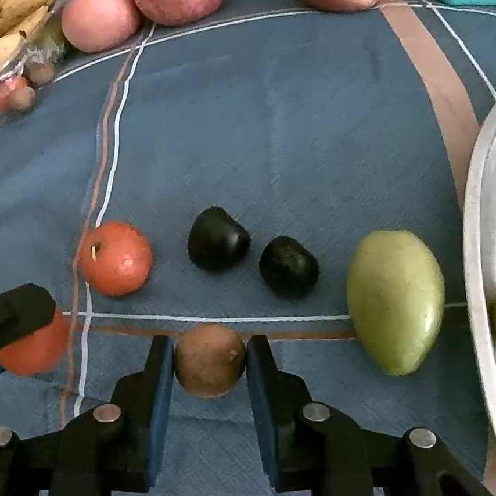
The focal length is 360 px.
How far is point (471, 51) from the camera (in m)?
0.153
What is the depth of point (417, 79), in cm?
15.8
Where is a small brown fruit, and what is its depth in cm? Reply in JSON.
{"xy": [208, 352], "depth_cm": 11.3}
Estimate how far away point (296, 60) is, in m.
0.192
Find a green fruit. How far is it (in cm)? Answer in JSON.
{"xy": [396, 294], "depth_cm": 10.5}
